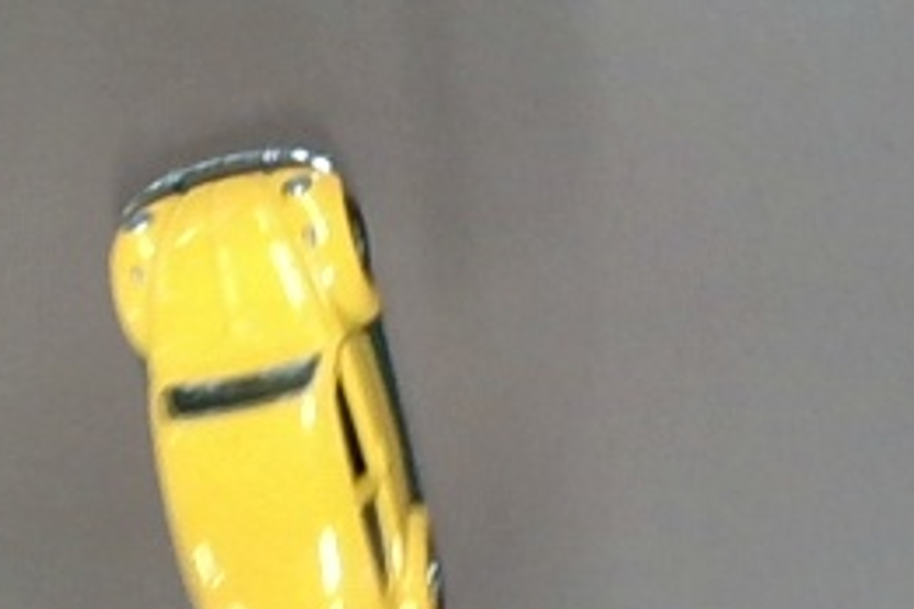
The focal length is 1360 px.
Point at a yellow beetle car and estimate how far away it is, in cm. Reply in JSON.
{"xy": [246, 288], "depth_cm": 23.9}
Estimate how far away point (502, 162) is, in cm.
25.8
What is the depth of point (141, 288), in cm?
24.8
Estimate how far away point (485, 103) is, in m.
0.26
